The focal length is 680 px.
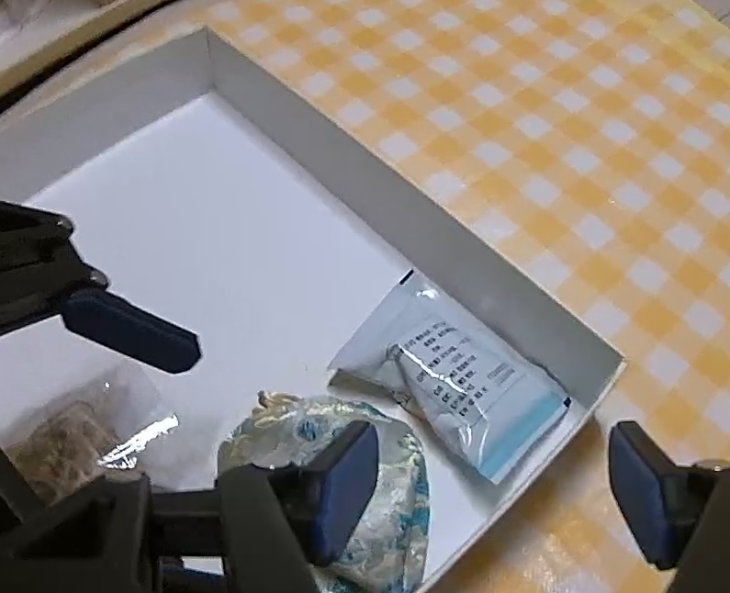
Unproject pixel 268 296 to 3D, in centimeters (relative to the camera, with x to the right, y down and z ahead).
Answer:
(-4.8, 0.0, 33.8)

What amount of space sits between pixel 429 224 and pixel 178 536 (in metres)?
0.244

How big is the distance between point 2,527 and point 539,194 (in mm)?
323

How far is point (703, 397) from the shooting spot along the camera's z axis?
30.0 cm

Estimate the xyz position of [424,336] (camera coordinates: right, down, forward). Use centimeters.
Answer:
(2.6, 1.7, 29.8)

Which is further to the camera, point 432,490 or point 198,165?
point 198,165

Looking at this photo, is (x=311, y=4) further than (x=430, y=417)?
Yes

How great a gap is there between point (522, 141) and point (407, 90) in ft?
0.273

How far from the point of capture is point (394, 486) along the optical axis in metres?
0.240

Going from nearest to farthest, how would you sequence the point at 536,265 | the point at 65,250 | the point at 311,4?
the point at 65,250
the point at 536,265
the point at 311,4

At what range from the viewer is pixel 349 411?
0.811 feet

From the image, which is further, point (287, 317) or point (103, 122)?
point (103, 122)

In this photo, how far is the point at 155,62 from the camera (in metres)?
0.386

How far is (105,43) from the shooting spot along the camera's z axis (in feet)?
1.566

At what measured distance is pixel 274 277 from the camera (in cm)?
34.4

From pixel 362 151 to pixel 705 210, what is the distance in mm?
206

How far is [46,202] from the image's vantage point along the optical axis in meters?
0.377

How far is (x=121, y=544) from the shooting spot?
0.249 ft

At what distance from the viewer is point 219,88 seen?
1.371 ft

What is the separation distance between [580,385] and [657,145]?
7.58 inches

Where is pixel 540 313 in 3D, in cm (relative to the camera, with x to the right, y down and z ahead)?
(7.6, 0.8, 28.9)

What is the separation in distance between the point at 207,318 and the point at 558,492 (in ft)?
0.605

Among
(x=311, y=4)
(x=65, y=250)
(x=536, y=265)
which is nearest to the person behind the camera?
(x=65, y=250)
